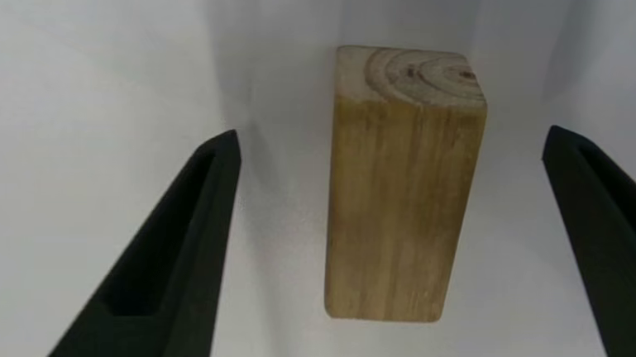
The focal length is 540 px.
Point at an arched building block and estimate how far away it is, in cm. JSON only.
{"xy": [402, 188], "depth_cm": 10.4}
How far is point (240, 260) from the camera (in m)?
0.161
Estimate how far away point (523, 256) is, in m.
0.162
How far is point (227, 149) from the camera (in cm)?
11.4
